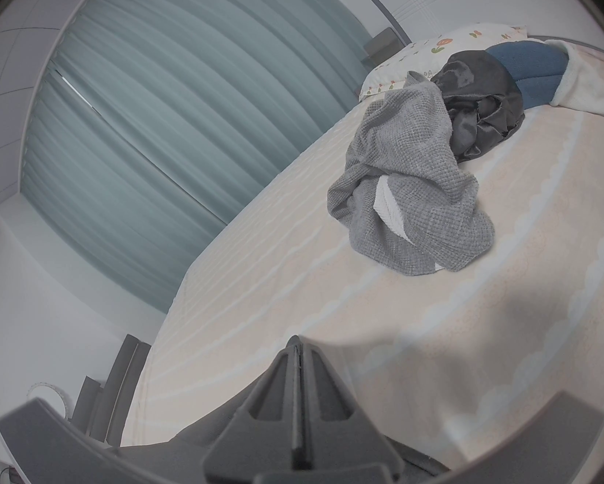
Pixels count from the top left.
[request] Depth of the spot at pixel (216, 188) from the viewer?
[reply] 128.2 centimeters
[request] What is the depth value of the spot at pixel (385, 346)?
[reply] 13.8 centimeters
[request] How far away from the viewer does the spot at pixel (398, 255) sit?
[reply] 17.6 centimeters
[request] The spot at pixel (376, 254) is how far from the camera?
[reply] 18.1 centimeters
[request] Tell me the distance from the camera to the spot at pixel (202, 364).
[reply] 31.1 centimeters
[request] What is the direct line distance between the spot at pixel (385, 346) and the spot at pixel (428, 324)?
[reply] 3.9 centimeters
[request] Depth to the spot at pixel (428, 324), please.
[reply] 12.6 centimeters
[request] Looking at this photo, what's the depth of the spot at pixel (412, 117)?
[reply] 14.1 centimeters
